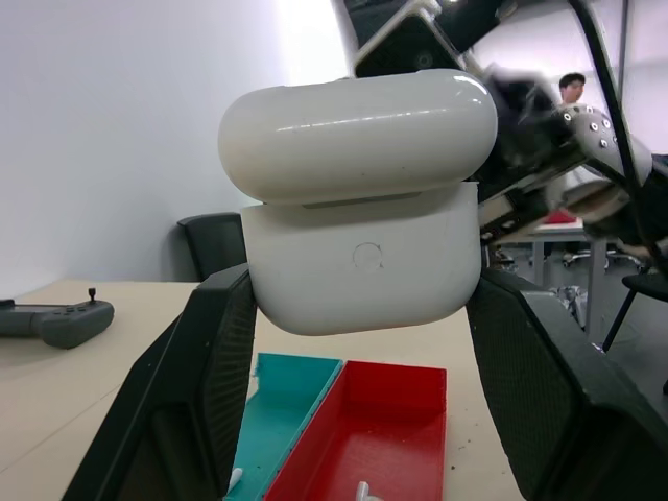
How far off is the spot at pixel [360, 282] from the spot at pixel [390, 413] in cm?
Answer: 26.4
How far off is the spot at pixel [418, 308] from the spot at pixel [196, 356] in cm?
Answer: 4.6
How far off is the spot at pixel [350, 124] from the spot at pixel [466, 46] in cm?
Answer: 12.6
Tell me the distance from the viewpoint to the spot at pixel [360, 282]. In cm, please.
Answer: 8.6
